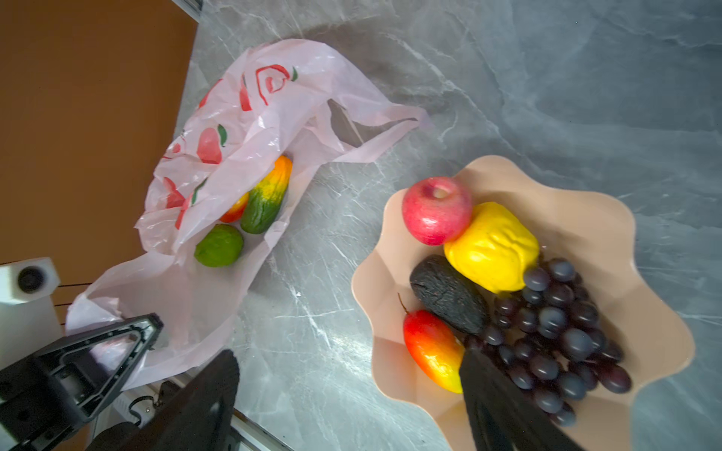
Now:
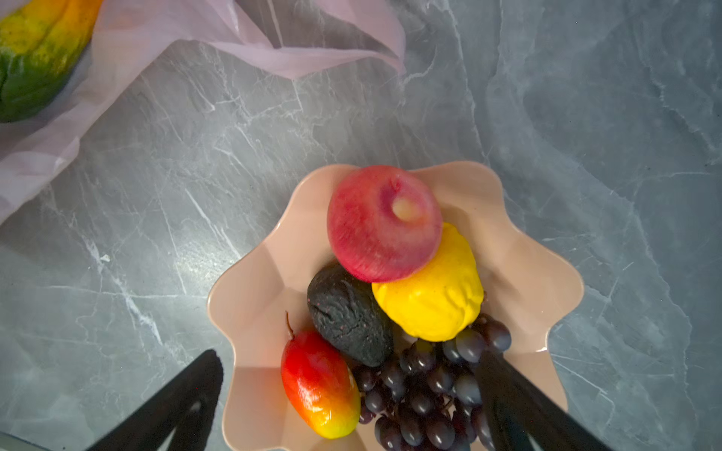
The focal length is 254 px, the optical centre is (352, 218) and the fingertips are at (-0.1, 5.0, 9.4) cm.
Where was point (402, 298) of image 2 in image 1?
[463, 252]
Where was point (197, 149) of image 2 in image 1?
[335, 219]
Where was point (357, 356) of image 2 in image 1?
[457, 320]
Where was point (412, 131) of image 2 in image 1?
[456, 161]
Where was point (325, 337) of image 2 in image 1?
[428, 307]
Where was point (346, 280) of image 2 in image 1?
[431, 261]
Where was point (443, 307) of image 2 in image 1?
[493, 248]
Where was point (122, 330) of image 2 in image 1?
[309, 341]
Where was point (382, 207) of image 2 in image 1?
[425, 196]
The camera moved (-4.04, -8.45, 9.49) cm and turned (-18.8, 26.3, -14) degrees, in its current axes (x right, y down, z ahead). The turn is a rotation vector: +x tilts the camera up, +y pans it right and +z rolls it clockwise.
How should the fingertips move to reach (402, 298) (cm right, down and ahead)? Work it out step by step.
Same point in image 1: (463, 252)
Lens distortion: small
Without the rotation = (463, 252) rotated by (18.8, -26.3, 14) degrees = (340, 178)
Disparity in y = 178 - 298 = -120 px
Pixels from centre = 178 - 218 = -40 px
Depth = (focal length * move down - pixels from centre * move ahead) / disparity = (254 * (-8.45) - (-40) * 9.49) / (-120) = (-2146.3 - (-379.6)) / (-120) = -1766.7 / (-120) = 14.7 cm
Right of the camera ~ 2.9 cm
Down from the camera ~ 4.4 cm
Offset = (right, down, depth) - fingertips = (2.9, 4.4, 14.7) - (-0.1, 5.0, 9.4) = (3.0, -0.6, 5.3) cm
Would closing now pinch that exact spot? no
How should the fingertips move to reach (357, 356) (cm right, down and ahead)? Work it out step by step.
Same point in image 1: (457, 320)
Lens distortion: small
Without the rotation = (457, 320) rotated by (18.8, -26.3, 14) degrees = (318, 234)
Disparity in y = 234 - 356 = -122 px
Pixels from centre = 234 - 218 = 16 px
Depth = (focal length * move down - pixels from centre * move ahead) / disparity = (254 * (-8.45) - 16 * 9.49) / (-122) = (-2146.3 - 151.84) / (-122) = -2298.14 / (-122) = 18.8 cm
Right of the camera ~ 0.4 cm
Down from the camera ~ 9.5 cm
Offset = (right, down, depth) - fingertips = (0.4, 9.5, 18.8) - (-0.1, 5.0, 9.4) = (0.5, 4.5, 9.4) cm
Would closing now pinch that exact spot? no
